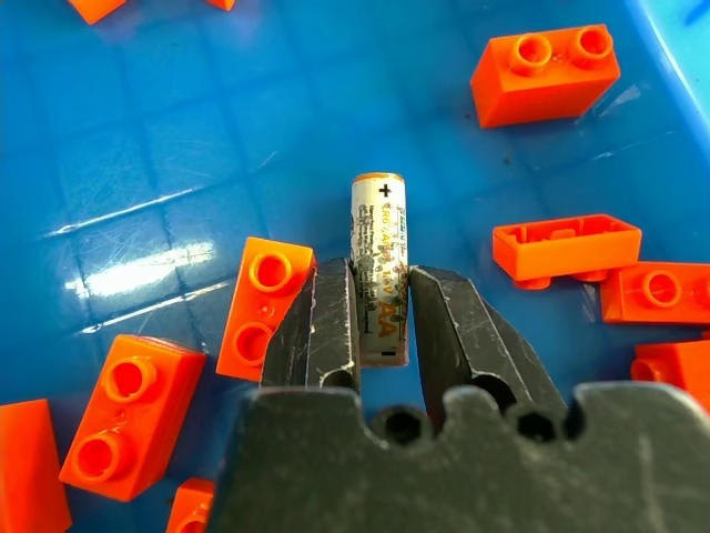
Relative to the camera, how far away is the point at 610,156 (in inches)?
5.26

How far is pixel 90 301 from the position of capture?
0.12 m

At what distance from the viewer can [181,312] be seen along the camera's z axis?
12.4cm

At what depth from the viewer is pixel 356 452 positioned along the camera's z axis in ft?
0.16

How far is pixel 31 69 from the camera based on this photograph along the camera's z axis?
0.14 m

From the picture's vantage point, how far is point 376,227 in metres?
0.11

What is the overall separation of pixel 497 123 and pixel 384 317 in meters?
0.07

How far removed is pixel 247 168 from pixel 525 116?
0.276ft

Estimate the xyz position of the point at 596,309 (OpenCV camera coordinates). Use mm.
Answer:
(71, 12, 124)

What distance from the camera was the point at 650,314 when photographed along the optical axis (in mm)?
114

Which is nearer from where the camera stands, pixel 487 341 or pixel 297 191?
pixel 487 341

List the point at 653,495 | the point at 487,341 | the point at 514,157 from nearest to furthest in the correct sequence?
the point at 653,495, the point at 487,341, the point at 514,157

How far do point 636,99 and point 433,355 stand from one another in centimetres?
11.5

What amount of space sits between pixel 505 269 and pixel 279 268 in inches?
2.38

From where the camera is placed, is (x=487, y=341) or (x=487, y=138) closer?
(x=487, y=341)

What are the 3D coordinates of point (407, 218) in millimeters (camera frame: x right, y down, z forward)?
(17, -14, 128)

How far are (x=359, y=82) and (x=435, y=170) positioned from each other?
0.121ft

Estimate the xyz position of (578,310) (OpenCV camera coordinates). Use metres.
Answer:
(0.065, 0.013, 0.124)

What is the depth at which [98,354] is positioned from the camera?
0.397 ft

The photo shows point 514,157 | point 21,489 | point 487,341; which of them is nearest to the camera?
point 487,341

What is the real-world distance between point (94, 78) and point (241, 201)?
6.3 centimetres

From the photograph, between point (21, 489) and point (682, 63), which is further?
point (682, 63)

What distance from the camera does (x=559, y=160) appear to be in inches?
5.22
